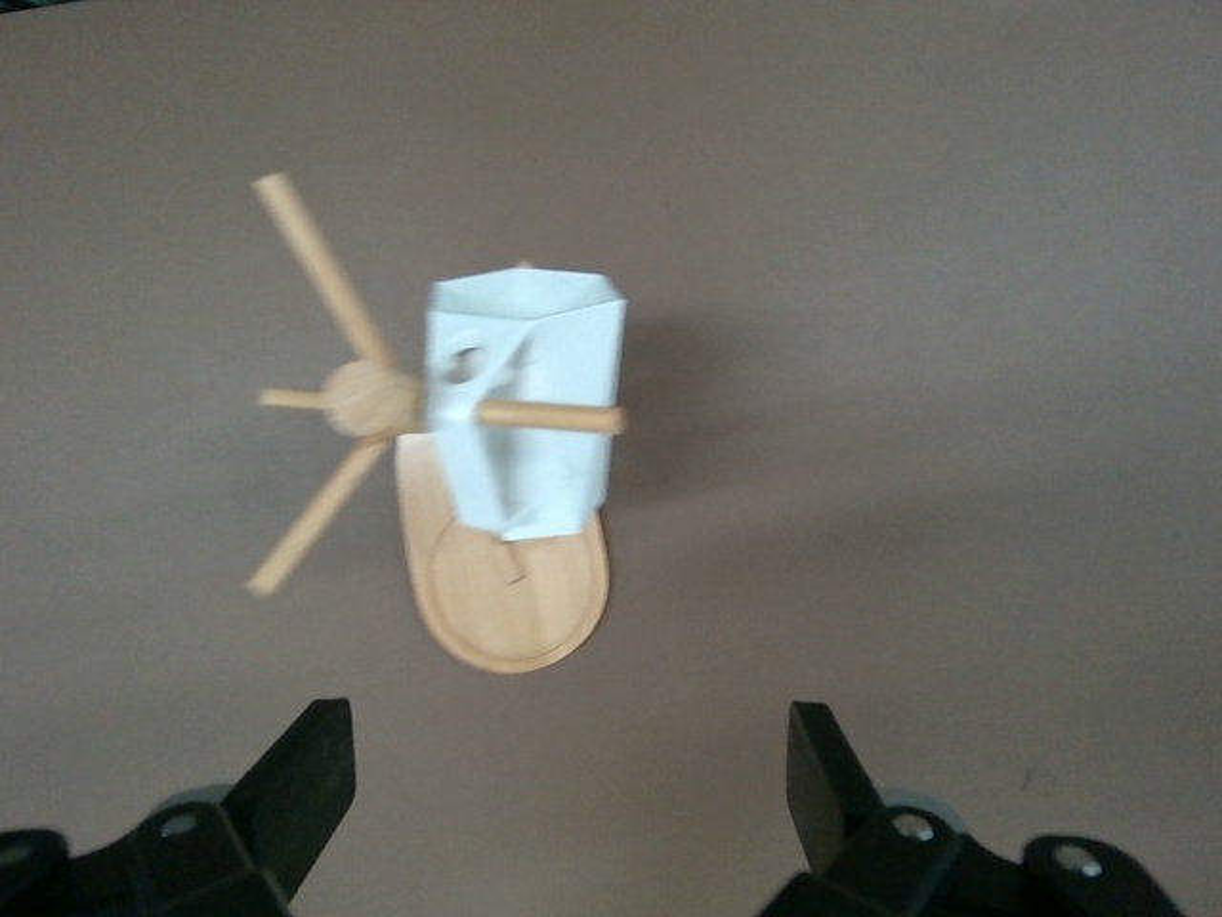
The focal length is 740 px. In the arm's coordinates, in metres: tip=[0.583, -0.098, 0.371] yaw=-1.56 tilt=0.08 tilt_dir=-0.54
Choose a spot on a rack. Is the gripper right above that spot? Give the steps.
Rack: at (510, 608)
Going straight down, the gripper lands at: (581, 546)
Offset right in the image ~ -0.051 m
Offset up in the image ~ -0.043 m
Image right, in the arm's axes = (cos(yaw), sin(yaw)) = (cos(-1.56), sin(-1.56)) = (0.011, -1.000)
Image up, in the arm's axes = (-sin(yaw), cos(yaw)) = (1.000, 0.011)
Move = offset right * image right + offset up * image up = -0.051 * (0.011, -1.000) + (-0.043) * (1.000, 0.011) = (-0.044, 0.051) m
Target = tip + move = (0.583, -0.098) + (-0.044, 0.051) = (0.539, -0.047) m
Distance to move = sqrt((-0.044)**2 + 0.051**2) = 0.067 m
Lined up (within 0.02 m)? 0.067 >= 0.02, so no
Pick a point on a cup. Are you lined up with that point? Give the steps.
Cup: at (543, 344)
Going straight down, the gripper lands at: (581, 546)
Offset right in the image ~ -0.010 m
Offset up in the image ~ 0.105 m
Image right, in the arm's axes = (cos(yaw), sin(yaw)) = (cos(-1.56), sin(-1.56)) = (0.011, -1.000)
Image up, in the arm's axes = (-sin(yaw), cos(yaw)) = (1.000, 0.011)
Move = offset right * image right + offset up * image up = -0.010 * (0.011, -1.000) + 0.105 * (1.000, 0.011) = (0.105, 0.011) m
Target = tip + move = (0.583, -0.098) + (0.105, 0.011) = (0.688, -0.087) m
Distance to move = sqrt(0.105**2 + 0.011**2) = 0.106 m
Lined up (within 0.02 m)? 0.106 >= 0.02, so no
